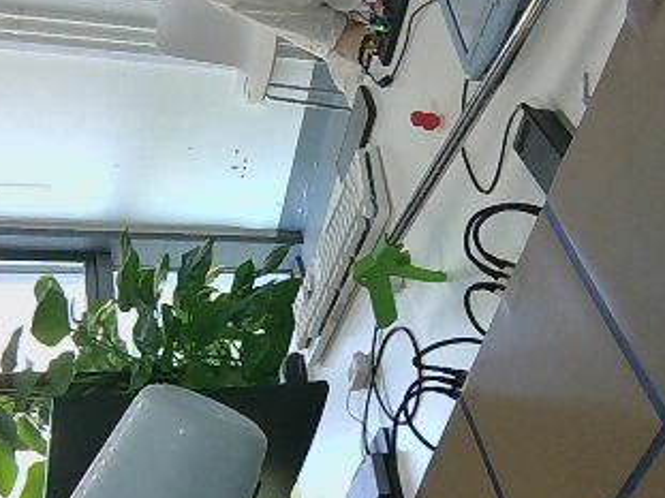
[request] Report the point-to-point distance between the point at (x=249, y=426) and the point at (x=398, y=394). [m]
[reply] 0.90 m.
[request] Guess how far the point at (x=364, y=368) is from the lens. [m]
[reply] 1.43 m.
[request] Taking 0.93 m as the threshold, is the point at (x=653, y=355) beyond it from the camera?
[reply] No.
